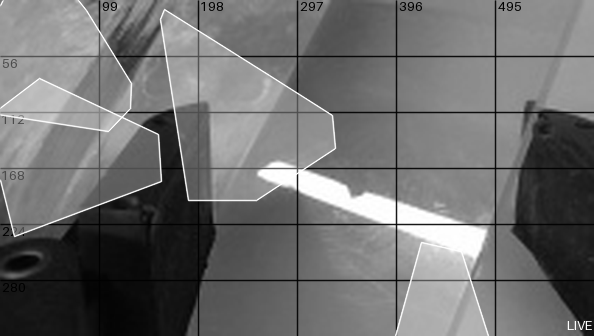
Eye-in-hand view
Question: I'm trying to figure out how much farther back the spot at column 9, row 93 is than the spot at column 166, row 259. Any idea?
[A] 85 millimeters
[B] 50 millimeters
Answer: [A]

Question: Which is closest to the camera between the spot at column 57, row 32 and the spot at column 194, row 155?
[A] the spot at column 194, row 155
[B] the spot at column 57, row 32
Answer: [A]

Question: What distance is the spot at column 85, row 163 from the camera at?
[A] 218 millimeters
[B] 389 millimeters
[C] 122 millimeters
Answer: [C]

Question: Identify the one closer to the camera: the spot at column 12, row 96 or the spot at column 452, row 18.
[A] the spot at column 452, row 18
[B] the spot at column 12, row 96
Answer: [A]

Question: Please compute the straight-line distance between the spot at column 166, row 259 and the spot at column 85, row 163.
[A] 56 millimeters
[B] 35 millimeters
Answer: [A]

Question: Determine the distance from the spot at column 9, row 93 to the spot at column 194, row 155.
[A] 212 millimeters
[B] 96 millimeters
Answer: [B]

